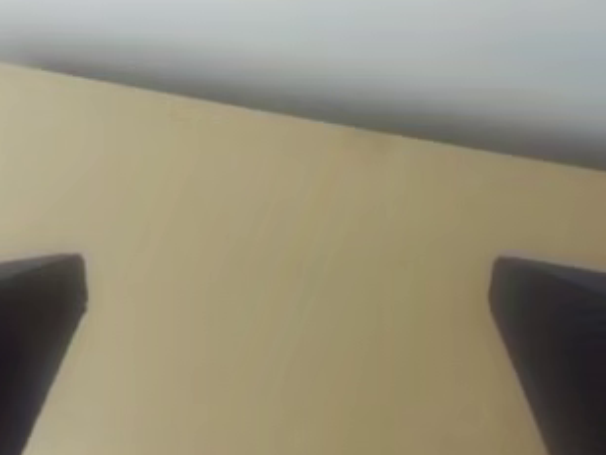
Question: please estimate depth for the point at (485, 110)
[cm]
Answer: Roughly 61.7 centimetres.

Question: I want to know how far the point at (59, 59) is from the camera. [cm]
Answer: Roughly 87.0 centimetres.

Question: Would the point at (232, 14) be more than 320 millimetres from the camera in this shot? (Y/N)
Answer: Y.

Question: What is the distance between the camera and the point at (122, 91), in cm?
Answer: Roughly 63.5 centimetres.

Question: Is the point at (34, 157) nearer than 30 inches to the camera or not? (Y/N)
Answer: Y.

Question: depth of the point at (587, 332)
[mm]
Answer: Roughly 84 millimetres.

